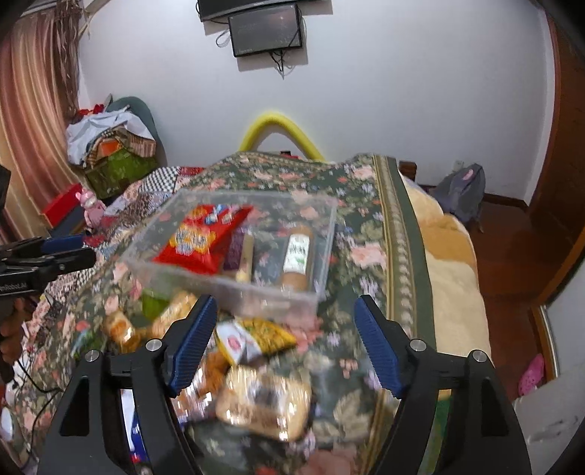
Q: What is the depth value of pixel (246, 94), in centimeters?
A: 120.1
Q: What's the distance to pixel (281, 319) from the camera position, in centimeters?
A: 23.8
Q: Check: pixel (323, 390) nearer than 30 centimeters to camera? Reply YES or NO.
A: YES
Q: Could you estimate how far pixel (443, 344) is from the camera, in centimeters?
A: 19.8
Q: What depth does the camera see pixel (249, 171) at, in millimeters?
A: 592
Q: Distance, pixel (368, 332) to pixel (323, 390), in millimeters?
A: 138
